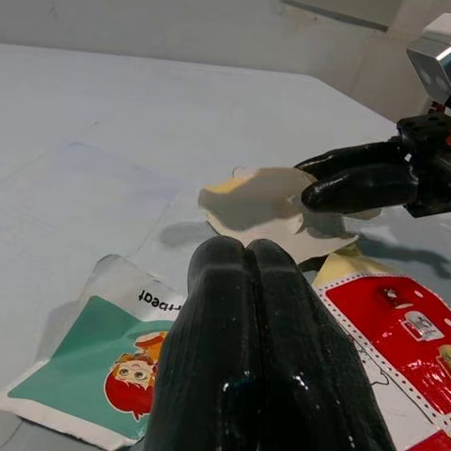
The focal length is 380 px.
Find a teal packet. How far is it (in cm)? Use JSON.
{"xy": [90, 371], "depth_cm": 14.5}
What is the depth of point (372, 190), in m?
0.227
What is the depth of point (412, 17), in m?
0.845
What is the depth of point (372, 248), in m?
0.298
